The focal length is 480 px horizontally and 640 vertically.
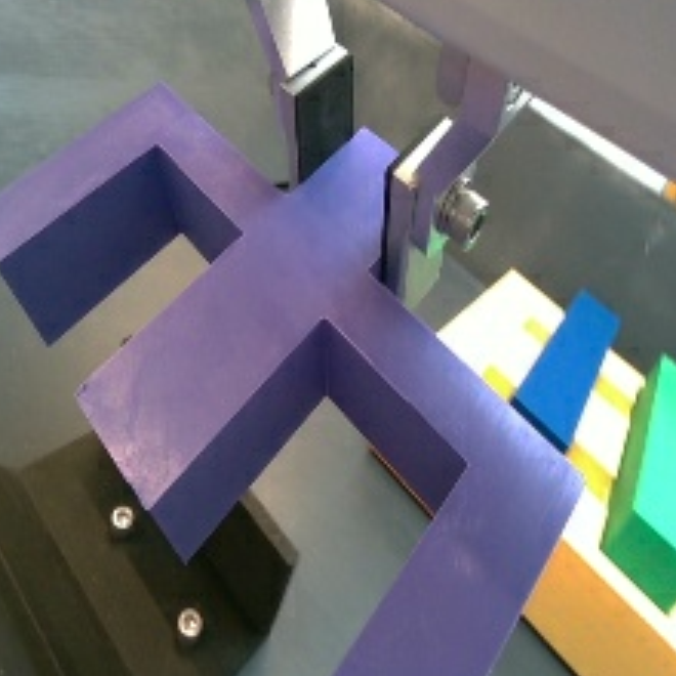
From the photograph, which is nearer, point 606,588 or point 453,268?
point 606,588

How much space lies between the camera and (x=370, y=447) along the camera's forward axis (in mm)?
324

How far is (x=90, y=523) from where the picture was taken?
0.717 feet

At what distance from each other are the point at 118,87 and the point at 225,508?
0.358m

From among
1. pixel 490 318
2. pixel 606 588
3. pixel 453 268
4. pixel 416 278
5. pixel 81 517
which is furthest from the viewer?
pixel 453 268

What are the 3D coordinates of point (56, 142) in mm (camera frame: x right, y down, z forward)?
(-205, -107, 346)

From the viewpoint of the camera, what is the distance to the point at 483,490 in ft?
0.327

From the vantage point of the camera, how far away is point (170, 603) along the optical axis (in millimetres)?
209

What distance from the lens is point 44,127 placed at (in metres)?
0.341

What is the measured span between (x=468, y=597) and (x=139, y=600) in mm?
167

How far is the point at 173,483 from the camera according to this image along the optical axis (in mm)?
100

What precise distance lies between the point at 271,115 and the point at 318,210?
420 millimetres

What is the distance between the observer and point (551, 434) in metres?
0.263

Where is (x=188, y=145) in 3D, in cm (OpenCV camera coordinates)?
(-4.6, -4.4, 14.7)

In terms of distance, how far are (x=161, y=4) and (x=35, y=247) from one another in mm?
369

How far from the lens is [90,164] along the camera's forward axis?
0.473ft

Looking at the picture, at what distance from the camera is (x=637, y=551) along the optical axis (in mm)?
246

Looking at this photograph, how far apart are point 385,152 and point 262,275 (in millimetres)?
51

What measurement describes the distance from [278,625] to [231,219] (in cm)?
16.0

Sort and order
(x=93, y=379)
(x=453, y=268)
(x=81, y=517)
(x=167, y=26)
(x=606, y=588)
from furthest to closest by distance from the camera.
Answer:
(x=453, y=268), (x=167, y=26), (x=606, y=588), (x=81, y=517), (x=93, y=379)

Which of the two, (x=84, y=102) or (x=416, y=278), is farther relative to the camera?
(x=84, y=102)

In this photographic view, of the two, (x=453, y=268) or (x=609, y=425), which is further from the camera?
(x=453, y=268)

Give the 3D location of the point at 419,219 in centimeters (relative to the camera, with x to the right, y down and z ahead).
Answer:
(1.9, -2.1, 11.3)
